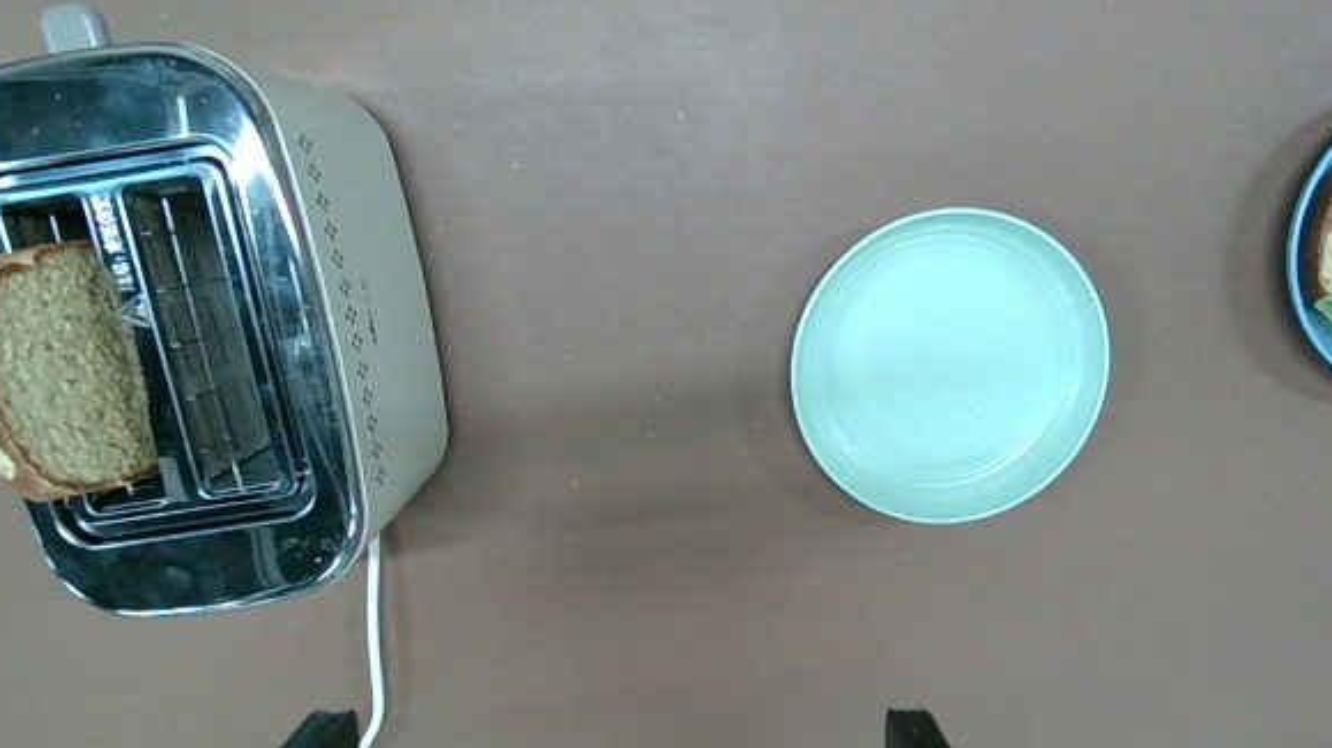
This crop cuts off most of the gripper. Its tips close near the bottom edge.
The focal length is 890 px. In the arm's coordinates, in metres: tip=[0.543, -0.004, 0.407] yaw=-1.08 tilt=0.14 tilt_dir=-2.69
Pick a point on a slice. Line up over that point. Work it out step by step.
Slice: at (37, 353)
Spot straight below the gripper: (668, 338)
Offset right in the image ≈ -0.252 m
Offset up in the image ≈ 0.036 m
Image right, in the arm's axes = (cos(yaw), sin(yaw)) = (cos(-1.08), sin(-1.08)) = (0.471, -0.882)
Image up, in the arm's axes = (-sin(yaw), cos(yaw)) = (0.882, 0.471)
Move = offset right * image right + offset up * image up = -0.252 * (0.471, -0.882) + 0.036 * (0.882, 0.471) = (-0.087, 0.239) m
Goal = tip + move = (0.543, -0.004) + (-0.087, 0.239) = (0.456, 0.235) m
Distance to move = sqrt((-0.087)^2 + 0.239^2) = 0.254 m
Lined up to begin with (within 0.02 m)? 0.254 >= 0.02, so no
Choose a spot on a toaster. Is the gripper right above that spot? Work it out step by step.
Toaster: at (231, 192)
Spot straight below the gripper: (668, 338)
Offset right in the image ≈ -0.175 m
Offset up in the image ≈ 0.098 m
Image right, in the arm's axes = (cos(yaw), sin(yaw)) = (cos(-1.08), sin(-1.08)) = (0.471, -0.882)
Image up, in the arm's axes = (-sin(yaw), cos(yaw)) = (0.882, 0.471)
Move = offset right * image right + offset up * image up = -0.175 * (0.471, -0.882) + 0.098 * (0.882, 0.471) = (0.004, 0.201) m
Goal = tip + move = (0.543, -0.004) + (0.004, 0.201) = (0.547, 0.197) m
Distance to move = sqrt(0.004^2 + 0.201^2) = 0.201 m
Lined up (within 0.02 m)? 0.201 >= 0.02, so no
